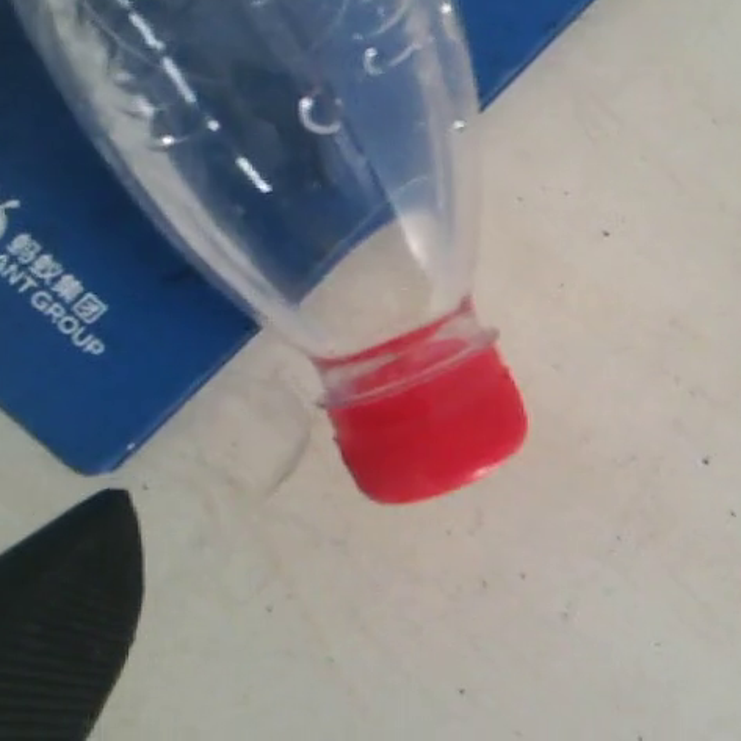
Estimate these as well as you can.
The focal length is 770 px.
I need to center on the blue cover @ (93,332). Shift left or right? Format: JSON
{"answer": "left"}
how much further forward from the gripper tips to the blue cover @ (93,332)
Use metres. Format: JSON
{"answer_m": 0.037}
